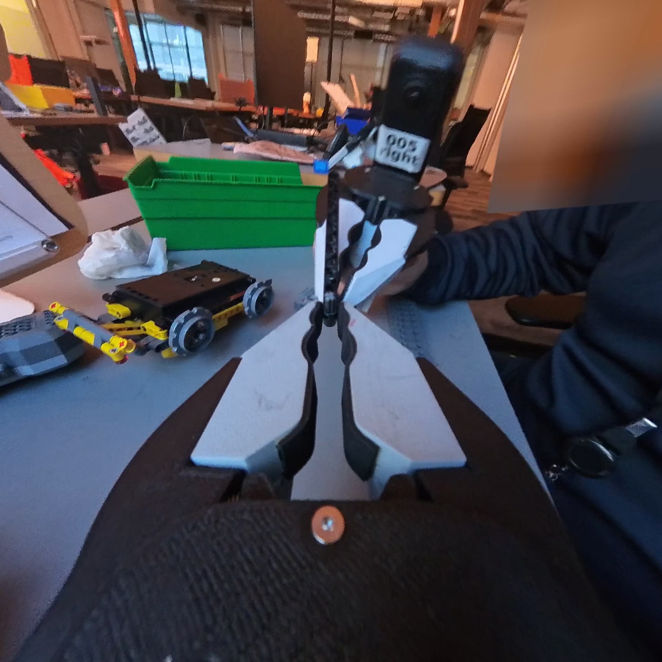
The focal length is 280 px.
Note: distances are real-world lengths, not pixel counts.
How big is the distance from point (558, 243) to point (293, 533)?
0.422m

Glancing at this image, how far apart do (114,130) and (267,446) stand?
466.2 cm

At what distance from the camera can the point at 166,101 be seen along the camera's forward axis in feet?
8.487

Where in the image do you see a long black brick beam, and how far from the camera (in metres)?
(331, 236), 0.161 metres

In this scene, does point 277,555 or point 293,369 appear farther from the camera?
point 293,369

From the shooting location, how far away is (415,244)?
191 millimetres

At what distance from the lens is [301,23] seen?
1.241 metres

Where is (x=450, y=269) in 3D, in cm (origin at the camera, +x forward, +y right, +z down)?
(35.3, 15.2, -7.8)

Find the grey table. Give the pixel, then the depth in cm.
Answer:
(89, 412), 20.9 cm

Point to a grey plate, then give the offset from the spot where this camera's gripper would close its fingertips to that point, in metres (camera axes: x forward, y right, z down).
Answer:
(408,322), offset (0.181, 0.093, 0.005)

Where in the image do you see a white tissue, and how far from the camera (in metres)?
(121, 254), 0.350 metres

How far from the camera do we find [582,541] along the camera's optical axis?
0.217 meters

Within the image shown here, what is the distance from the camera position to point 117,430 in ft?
0.657

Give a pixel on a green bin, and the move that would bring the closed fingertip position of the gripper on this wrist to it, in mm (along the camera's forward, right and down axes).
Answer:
[222, 211], offset (265, -163, -164)

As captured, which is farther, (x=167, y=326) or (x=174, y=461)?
(x=167, y=326)

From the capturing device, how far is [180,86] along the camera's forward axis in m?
4.063

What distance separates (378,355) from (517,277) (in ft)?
1.224

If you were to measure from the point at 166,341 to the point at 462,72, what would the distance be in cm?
27.4

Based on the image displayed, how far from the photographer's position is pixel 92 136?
65.17 inches

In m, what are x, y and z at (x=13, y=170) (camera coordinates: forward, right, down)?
(0.259, -0.296, -0.150)

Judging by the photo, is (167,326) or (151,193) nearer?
(167,326)

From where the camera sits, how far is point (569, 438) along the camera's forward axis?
0.771 ft
